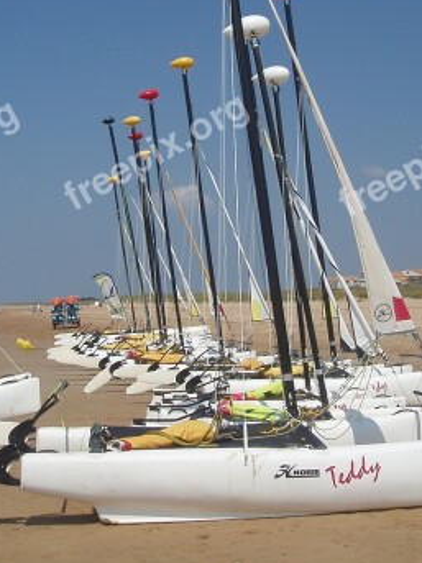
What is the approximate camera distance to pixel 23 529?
859 cm

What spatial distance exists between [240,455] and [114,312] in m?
31.7

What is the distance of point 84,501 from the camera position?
8472mm

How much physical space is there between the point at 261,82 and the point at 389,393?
5294 mm

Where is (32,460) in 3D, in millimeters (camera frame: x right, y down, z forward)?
(-1682, 1673, 8386)

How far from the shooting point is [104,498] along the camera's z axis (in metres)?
8.38

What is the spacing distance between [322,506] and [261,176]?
147 inches

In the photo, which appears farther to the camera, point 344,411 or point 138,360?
point 138,360

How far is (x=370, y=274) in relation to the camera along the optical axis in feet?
30.9

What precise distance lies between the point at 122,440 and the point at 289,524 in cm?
183

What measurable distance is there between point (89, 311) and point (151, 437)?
62.1 meters

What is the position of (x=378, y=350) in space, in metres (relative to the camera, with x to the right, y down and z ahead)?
(1.88, 0.77, 9.95)

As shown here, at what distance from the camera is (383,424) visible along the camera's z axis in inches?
392

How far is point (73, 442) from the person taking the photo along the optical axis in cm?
1012

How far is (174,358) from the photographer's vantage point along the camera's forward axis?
21337mm

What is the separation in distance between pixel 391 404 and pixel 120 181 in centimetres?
2302

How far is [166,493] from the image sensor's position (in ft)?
27.4

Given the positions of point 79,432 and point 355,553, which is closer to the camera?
point 355,553

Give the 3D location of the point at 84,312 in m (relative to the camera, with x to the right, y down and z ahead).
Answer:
(-9.73, 2.37, 67.80)

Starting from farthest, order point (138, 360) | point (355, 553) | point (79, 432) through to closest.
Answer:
1. point (138, 360)
2. point (79, 432)
3. point (355, 553)

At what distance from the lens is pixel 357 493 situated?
8.42 m

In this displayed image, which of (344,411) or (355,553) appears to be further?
(344,411)

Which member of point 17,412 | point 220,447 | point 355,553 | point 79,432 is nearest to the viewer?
point 355,553
